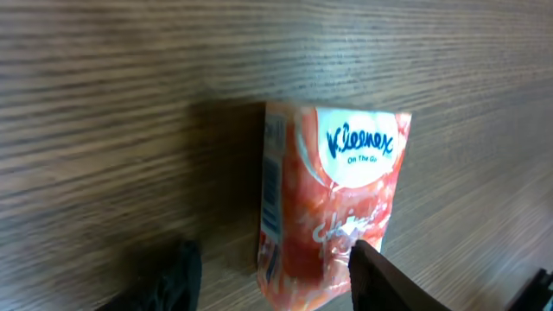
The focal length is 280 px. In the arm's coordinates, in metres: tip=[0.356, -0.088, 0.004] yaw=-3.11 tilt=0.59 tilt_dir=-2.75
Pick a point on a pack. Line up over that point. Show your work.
Pack: pixel (333, 217)
Spot straight below the gripper: (274, 255)
Error right in the image ~ 0.016 m
Error up in the image ~ 0.014 m
Image right, in the arm's axes = (cos(yaw), sin(yaw)) = (cos(-3.11), sin(-3.11)) = (-1.000, -0.032)
Image up, in the arm's axes = (-sin(yaw), cos(yaw)) = (0.032, -1.000)
Move = error right * image right + error up * image up = 0.016 * (-1.000, -0.032) + 0.014 * (0.032, -1.000) = (-0.016, -0.015) m
Goal = tip + move = (0.356, -0.088) + (-0.016, -0.015) = (0.340, -0.103) m
Distance to move = sqrt((-0.016)**2 + (-0.015)**2) = 0.022 m
Lined up already (within 0.02 m)? 0.022 >= 0.02, so no
